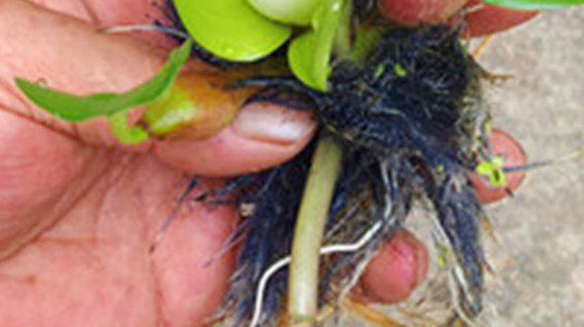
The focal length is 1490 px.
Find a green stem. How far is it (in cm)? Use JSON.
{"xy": [312, 228], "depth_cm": 40.0}
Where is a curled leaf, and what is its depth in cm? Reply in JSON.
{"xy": [108, 100], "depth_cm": 31.4}
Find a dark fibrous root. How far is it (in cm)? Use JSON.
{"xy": [374, 187], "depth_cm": 43.3}
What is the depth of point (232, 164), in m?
0.41
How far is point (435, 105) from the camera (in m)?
0.43
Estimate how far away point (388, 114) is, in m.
0.42
